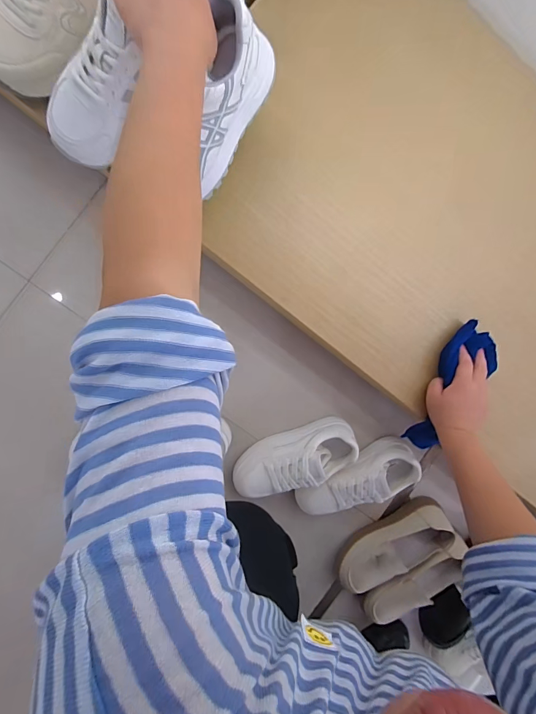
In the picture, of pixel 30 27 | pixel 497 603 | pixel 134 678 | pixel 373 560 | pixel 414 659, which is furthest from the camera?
pixel 373 560

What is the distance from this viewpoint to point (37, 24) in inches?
15.53

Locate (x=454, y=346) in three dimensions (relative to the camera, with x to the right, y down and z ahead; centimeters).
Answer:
(29.8, -1.7, 54.8)

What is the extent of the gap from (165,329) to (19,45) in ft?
1.536

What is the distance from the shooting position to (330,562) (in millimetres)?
696

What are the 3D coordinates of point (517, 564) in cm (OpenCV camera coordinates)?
(26.1, 21.7, 35.9)

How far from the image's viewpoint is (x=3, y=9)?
15.21 inches

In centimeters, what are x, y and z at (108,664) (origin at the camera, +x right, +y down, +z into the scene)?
(-6.2, 11.9, 13.2)

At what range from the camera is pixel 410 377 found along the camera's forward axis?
57.1cm

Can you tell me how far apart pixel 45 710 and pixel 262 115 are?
0.655 metres

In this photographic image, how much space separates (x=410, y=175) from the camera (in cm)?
54.7

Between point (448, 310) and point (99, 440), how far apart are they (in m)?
0.570

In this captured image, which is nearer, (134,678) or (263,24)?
(134,678)

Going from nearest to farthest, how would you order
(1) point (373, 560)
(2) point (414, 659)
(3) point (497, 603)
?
(2) point (414, 659) < (3) point (497, 603) < (1) point (373, 560)

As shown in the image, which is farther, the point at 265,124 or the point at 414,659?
the point at 265,124

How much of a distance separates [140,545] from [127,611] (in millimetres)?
24

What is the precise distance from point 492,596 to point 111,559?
393 mm

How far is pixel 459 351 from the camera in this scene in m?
0.544

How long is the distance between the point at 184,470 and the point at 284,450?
428 mm

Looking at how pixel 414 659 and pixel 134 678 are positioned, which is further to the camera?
pixel 414 659

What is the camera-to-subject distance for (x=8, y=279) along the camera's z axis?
2.156 ft

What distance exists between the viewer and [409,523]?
65.0cm

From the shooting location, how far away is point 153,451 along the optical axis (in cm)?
18.2
